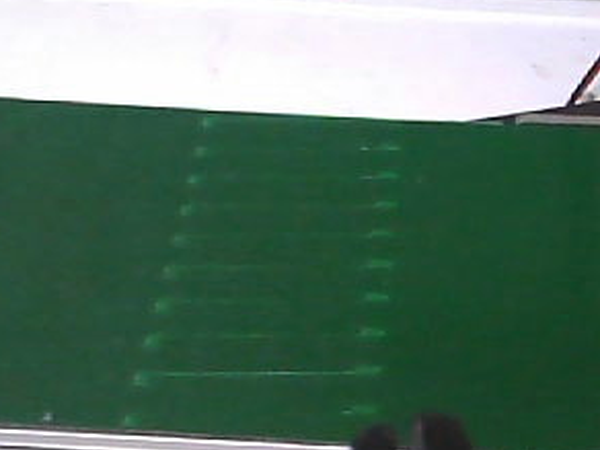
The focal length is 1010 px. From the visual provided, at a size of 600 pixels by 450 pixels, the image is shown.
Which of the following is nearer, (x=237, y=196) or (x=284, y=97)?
(x=237, y=196)

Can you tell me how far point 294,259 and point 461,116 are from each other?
6.91 inches

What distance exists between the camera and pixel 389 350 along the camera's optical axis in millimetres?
335

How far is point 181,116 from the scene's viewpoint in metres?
0.41

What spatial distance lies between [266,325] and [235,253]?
0.03 metres

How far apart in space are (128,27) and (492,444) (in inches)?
13.32

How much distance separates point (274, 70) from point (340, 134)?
140 millimetres

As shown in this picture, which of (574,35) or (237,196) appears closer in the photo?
(237,196)

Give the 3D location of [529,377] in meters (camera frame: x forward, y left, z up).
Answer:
(0.324, -0.075, -0.050)

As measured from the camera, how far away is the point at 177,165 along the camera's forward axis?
1.293 feet

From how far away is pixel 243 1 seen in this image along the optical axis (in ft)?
1.87

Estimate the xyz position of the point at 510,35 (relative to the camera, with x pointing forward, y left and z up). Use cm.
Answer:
(54.0, -11.4, 10.3)

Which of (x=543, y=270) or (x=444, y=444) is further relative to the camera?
(x=543, y=270)

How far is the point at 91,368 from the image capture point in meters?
0.34

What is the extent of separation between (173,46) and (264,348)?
253 mm

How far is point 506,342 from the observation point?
0.33m

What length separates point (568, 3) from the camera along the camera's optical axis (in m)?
0.56

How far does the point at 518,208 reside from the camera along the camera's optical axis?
1.217ft

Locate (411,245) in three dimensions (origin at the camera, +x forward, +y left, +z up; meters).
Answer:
(0.363, -0.040, -0.007)

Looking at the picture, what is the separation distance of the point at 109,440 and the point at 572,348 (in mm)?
151

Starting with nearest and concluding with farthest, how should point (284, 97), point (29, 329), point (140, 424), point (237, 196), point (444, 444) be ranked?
point (444, 444), point (140, 424), point (29, 329), point (237, 196), point (284, 97)

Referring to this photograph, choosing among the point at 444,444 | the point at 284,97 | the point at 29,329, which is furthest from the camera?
the point at 284,97

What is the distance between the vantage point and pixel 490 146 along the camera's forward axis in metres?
0.39
